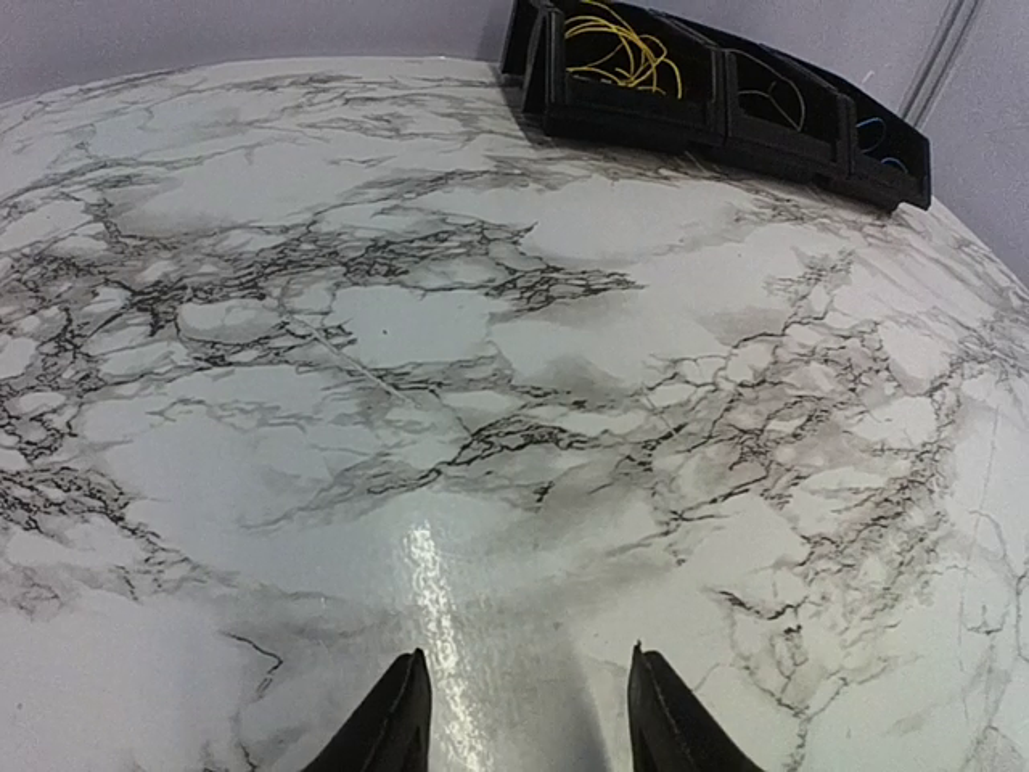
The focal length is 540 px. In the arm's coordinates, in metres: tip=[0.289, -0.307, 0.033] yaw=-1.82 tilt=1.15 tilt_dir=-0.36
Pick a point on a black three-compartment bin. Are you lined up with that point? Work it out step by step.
Black three-compartment bin: at (730, 97)
Where the gripper would land if it went straight down: (506, 698)
Error right in the picture ≈ 0.131 m
Error up in the picture ≈ 0.319 m
Picture right, in the arm's axes = (cos(yaw), sin(yaw)) = (cos(-1.82), sin(-1.82)) = (-0.247, -0.969)
Picture up, in the arm's axes = (-sin(yaw), cos(yaw)) = (0.969, -0.247)
Move = error right × picture right + error up × picture up = 0.131 × (-0.247, -0.969) + 0.319 × (0.969, -0.247) = (0.277, -0.206) m
Goal = tip + move = (0.289, -0.307) + (0.277, -0.206) = (0.566, -0.513) m
Length of the move = √(0.277² + (-0.206)²) = 0.345 m
Lined up (within 0.02 m)? 0.345 ≥ 0.02, so no
